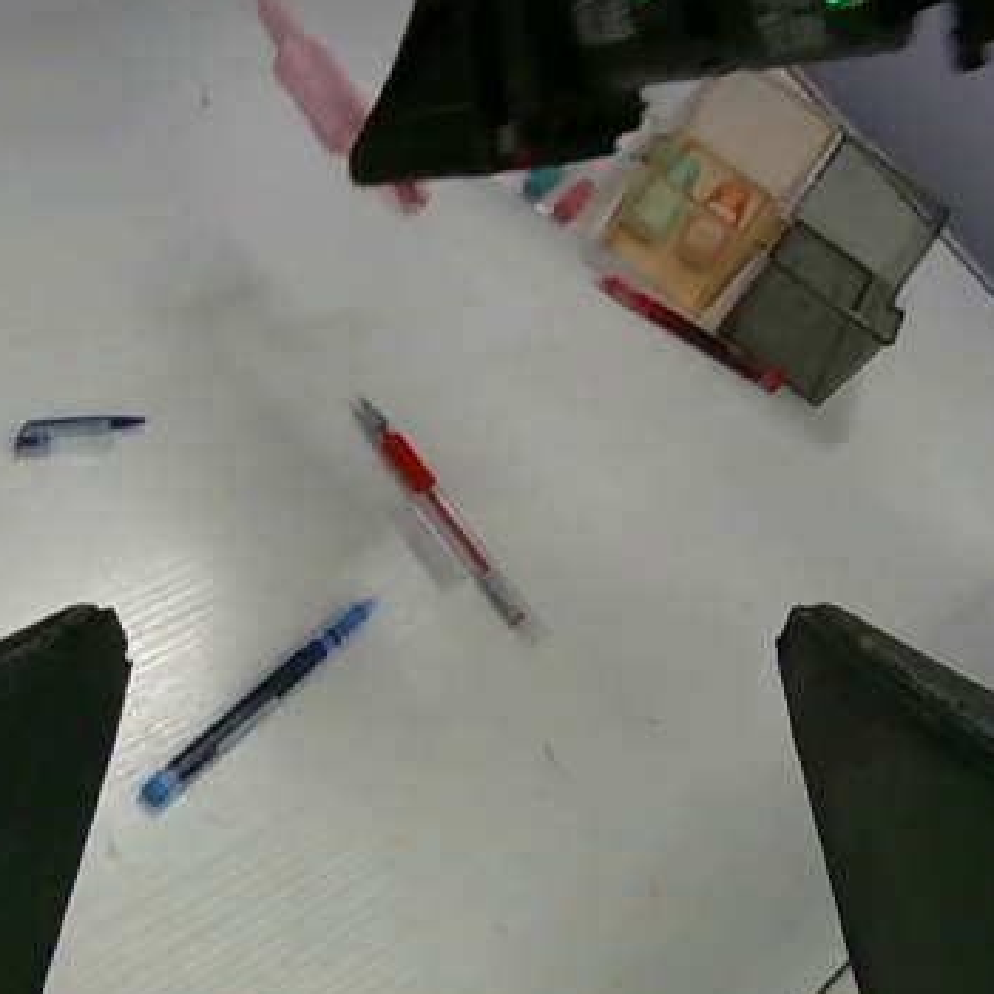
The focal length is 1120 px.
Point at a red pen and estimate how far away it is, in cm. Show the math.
Pixel: (413, 472)
Edges: (361, 401), (532, 638)
Apparent size = sqrt((532 - 361)^2 + (638 - 401)^2) = 292 px
Real size ≈ 12.9 cm
Depth = focal length * real size / apparent size = 1120 * 12.9 / 292 = 49.5 cm
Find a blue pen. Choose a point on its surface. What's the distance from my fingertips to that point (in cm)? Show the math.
Where the fingertips would meet: pixel (449, 625), depth ≈ 14.9 cm
Blue pen: pixel (205, 751), depth ≈ 38.8 cm
Forward = object depth - fingertip depth = 38.8 - 14.9 = 23.9 cm
Right of the fingertips ≈ -9.5 cm
Down from the fingertips ≈ 7.0 cm
Straight-line distance = sqrt(forward^2 + right^2 + down^2) = sqrt(23.9^2 + (-9.5)^2 + 7.0^2) = 26.7 cm
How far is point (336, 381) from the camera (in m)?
0.501
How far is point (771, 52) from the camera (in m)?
0.313
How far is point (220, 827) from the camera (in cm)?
38.2
